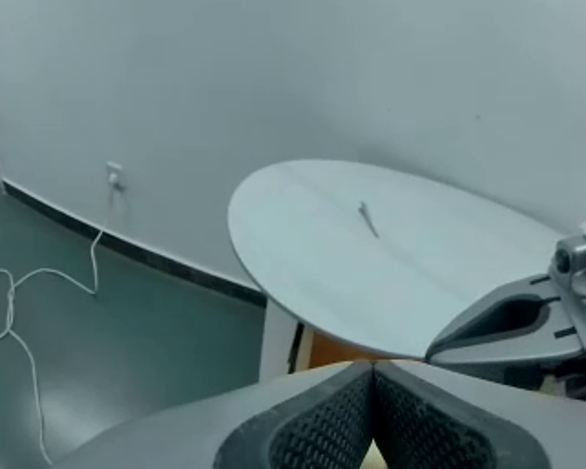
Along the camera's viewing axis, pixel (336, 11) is 61.8 centimeters out.
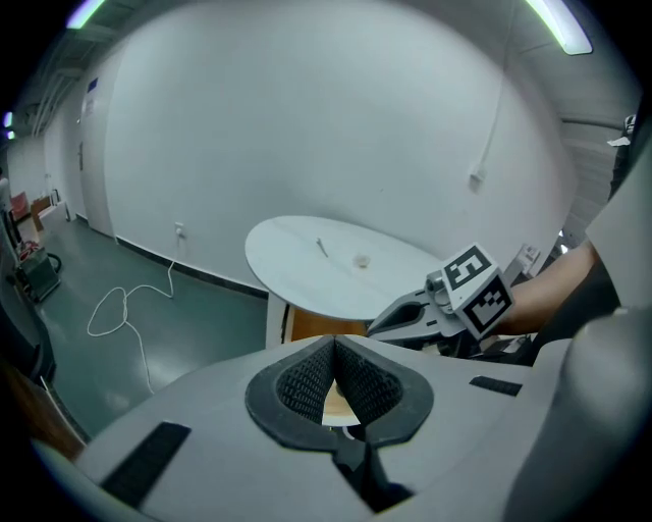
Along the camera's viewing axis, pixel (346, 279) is 39.0 centimeters out.
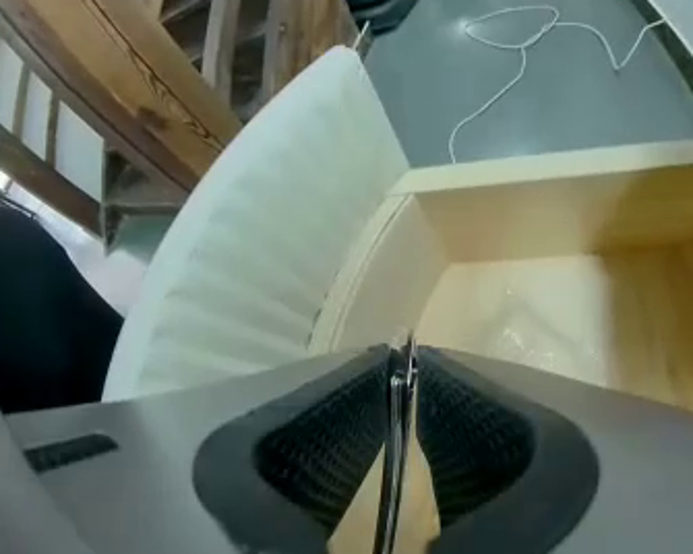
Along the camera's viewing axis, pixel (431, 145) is 95.1 centimeters out.
